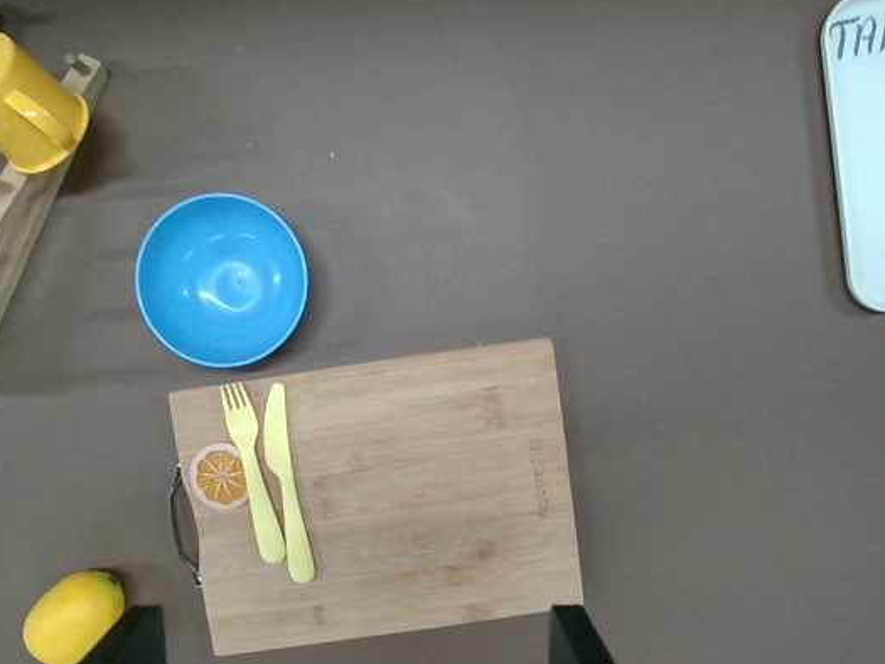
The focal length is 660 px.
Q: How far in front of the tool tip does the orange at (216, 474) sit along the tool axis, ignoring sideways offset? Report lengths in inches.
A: Approximately 15.3 inches.
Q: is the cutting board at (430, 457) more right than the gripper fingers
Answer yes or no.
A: yes
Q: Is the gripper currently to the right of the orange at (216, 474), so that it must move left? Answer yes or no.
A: yes
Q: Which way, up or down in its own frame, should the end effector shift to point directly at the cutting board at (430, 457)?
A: Move the gripper down.
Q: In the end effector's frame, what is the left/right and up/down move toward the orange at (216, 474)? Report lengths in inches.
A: Move the gripper 5.8 inches to the left and 2.3 inches down.
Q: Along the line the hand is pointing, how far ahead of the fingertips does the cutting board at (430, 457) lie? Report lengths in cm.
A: About 39.3 centimeters, forward only.
